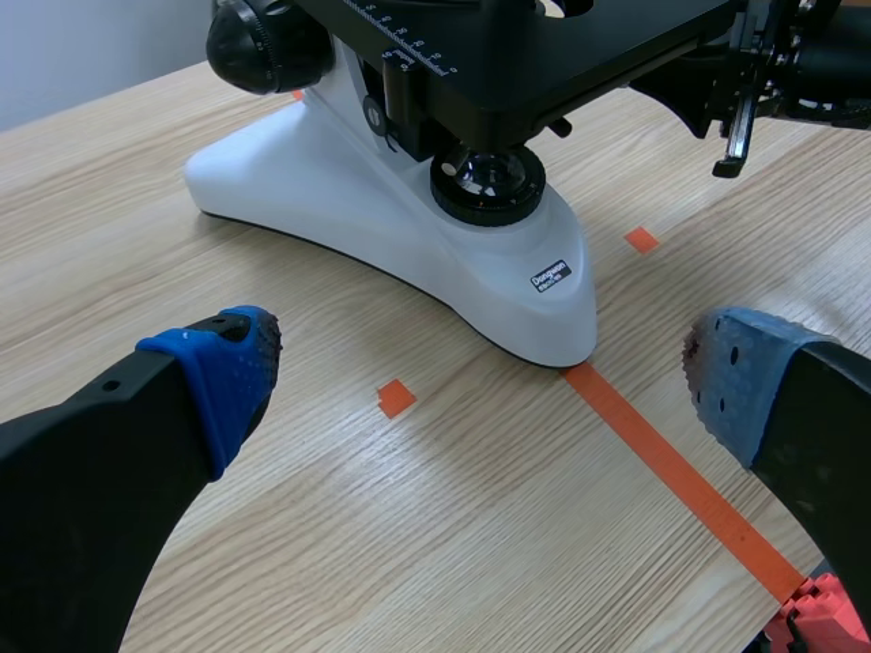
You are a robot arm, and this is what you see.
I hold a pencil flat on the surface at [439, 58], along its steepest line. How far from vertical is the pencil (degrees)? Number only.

86

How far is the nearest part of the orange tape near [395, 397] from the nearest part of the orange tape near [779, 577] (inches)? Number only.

3.6

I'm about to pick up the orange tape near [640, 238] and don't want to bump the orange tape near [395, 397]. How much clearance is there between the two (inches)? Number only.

7.7

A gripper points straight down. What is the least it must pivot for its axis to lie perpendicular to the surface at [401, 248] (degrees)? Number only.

81

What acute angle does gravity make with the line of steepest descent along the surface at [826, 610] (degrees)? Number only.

13

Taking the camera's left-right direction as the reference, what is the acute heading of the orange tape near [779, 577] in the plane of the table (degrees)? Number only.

53

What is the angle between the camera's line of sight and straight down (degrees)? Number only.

33

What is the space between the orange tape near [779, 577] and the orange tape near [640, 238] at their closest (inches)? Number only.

4.3

